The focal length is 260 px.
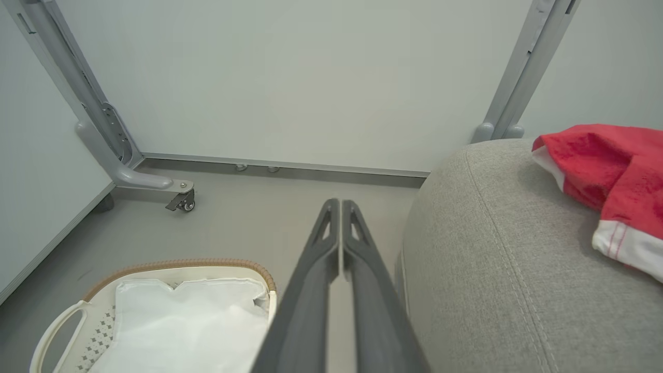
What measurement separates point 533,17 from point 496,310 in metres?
0.53

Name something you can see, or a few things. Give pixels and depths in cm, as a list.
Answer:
- seat (497, 248): 23.2 cm
- clothing (606, 171): 19.5 cm

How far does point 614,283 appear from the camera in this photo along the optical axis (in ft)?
0.58

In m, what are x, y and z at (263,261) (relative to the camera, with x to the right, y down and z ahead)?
(-0.153, 0.172, 0.578)

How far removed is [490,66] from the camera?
50.4cm

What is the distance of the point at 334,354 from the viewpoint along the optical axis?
0.44 meters

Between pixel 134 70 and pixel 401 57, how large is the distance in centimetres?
61.2

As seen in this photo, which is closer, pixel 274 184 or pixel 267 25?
pixel 267 25

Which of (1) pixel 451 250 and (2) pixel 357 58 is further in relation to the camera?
(2) pixel 357 58

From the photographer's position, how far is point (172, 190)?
0.65 metres

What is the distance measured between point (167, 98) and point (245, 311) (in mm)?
541

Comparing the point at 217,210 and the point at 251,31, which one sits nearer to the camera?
the point at 251,31

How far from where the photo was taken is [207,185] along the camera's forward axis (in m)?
0.76

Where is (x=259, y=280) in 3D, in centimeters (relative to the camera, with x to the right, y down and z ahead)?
(-11.6, 15.3, 41.0)

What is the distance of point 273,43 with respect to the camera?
0.52m

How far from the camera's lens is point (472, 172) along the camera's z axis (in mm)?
310

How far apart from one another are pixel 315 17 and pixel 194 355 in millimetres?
627

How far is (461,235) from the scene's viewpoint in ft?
0.89
